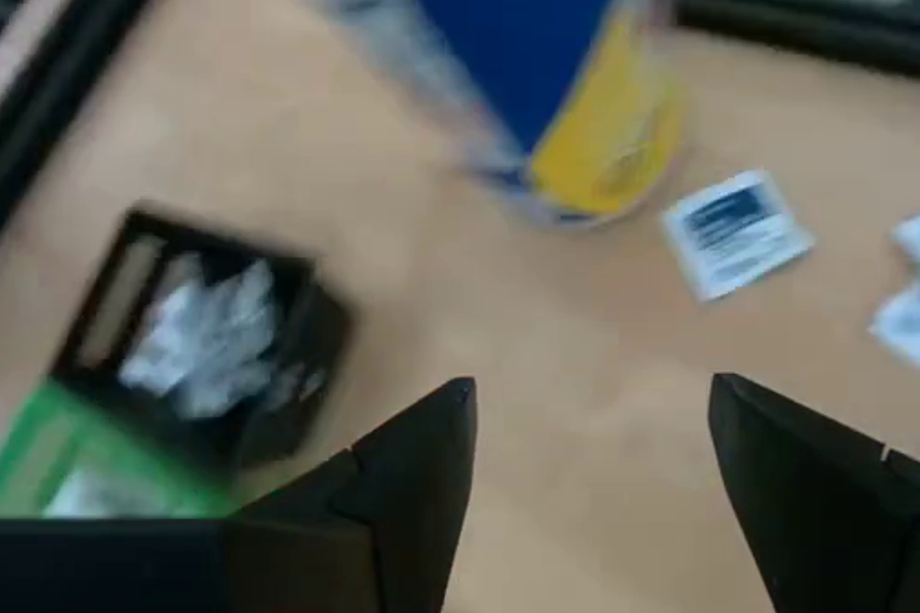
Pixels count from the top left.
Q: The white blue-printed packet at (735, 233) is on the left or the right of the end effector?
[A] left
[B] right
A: B
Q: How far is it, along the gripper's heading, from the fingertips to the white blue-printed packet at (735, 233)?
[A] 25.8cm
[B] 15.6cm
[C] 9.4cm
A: B
